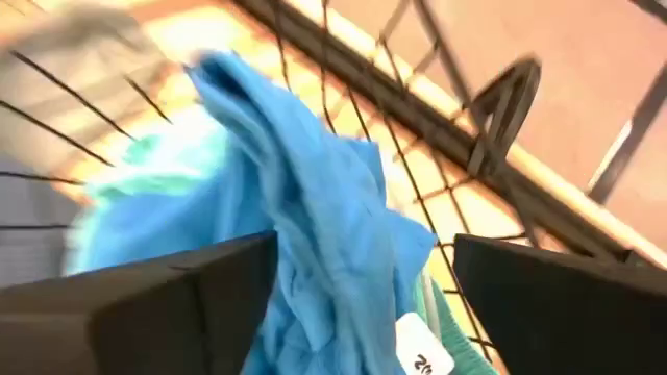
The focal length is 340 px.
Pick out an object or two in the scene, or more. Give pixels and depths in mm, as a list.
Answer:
- bright blue cloth [312, 229]: 121 mm

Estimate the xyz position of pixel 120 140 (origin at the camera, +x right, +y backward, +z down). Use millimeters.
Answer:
(-154, -241, -35)

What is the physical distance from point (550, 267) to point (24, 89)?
0.317 metres

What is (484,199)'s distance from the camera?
24.9cm

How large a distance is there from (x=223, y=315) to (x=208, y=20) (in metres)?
0.256

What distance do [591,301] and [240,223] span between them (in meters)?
0.110

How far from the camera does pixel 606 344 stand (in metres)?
0.061

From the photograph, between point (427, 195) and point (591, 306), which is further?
point (427, 195)

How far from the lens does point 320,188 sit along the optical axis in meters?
0.113

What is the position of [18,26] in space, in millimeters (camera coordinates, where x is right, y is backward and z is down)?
(-234, -249, -120)

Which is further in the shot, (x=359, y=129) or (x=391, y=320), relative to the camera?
(x=359, y=129)

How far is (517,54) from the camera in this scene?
1215mm

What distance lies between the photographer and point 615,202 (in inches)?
45.33

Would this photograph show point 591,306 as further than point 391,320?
No

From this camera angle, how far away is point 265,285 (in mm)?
94

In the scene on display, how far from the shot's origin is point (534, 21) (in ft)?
4.063

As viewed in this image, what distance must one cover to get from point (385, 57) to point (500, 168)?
115mm

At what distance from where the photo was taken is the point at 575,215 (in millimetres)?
235
